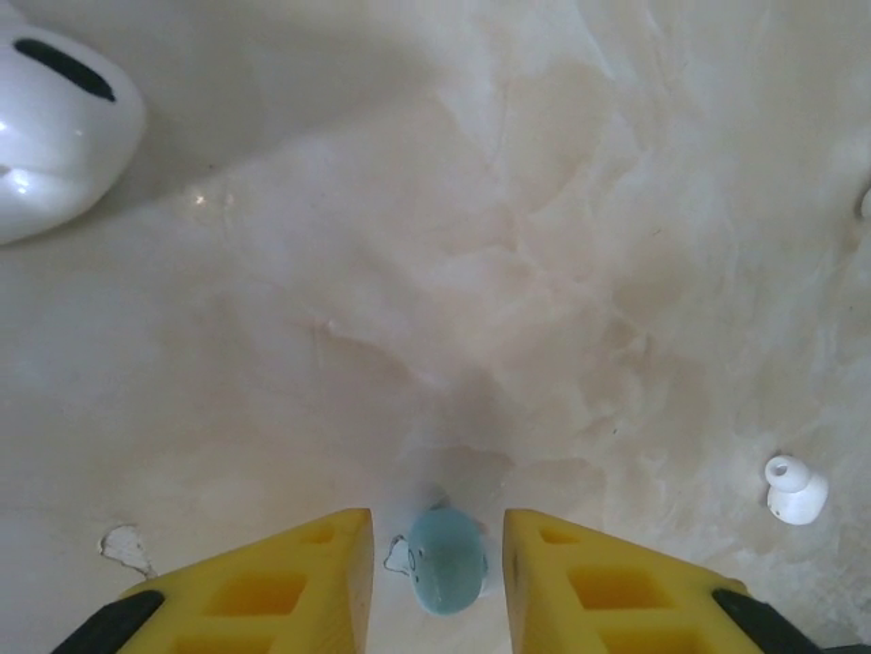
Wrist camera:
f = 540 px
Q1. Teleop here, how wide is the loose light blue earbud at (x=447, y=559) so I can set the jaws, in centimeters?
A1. 1.6cm

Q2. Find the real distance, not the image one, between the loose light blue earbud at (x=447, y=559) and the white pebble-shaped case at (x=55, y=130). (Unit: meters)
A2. 0.091m

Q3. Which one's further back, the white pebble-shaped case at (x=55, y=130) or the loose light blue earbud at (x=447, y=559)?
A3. the loose light blue earbud

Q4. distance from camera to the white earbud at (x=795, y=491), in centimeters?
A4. 17.3cm

